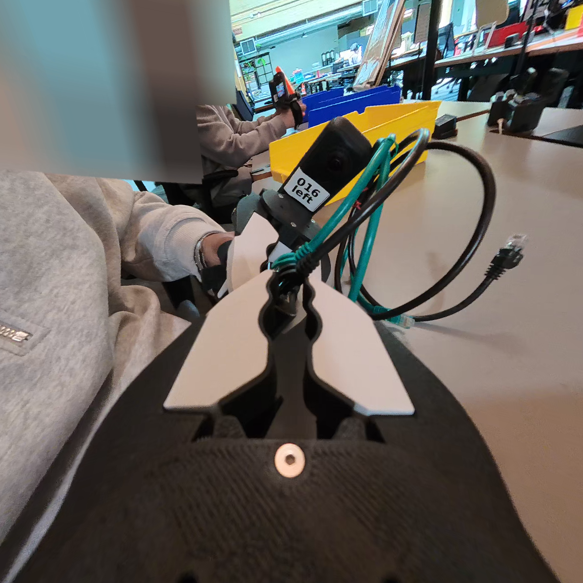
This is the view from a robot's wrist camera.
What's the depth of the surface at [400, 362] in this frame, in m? Maybe 0.079 metres.
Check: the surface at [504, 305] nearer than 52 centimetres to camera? yes
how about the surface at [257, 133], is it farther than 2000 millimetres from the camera no
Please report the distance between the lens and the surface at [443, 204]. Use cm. The depth is 38.5 centimetres.
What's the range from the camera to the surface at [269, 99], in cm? That's 452.0 centimetres.
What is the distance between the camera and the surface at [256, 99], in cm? The surface at [256, 99] sits about 475.0 centimetres away.
